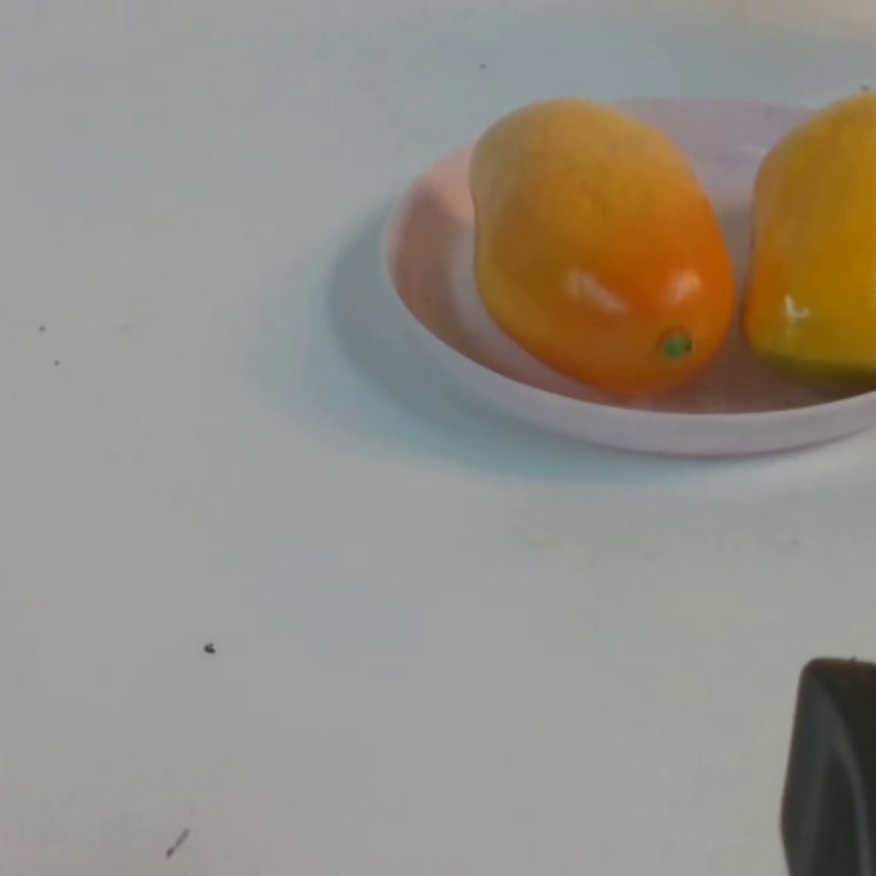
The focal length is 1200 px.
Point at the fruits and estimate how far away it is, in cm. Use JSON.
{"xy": [597, 242], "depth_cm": 30.1}
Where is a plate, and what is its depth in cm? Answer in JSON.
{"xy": [436, 258], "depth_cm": 38.3}
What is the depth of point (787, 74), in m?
0.49
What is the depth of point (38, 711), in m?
0.28
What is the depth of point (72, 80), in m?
0.53
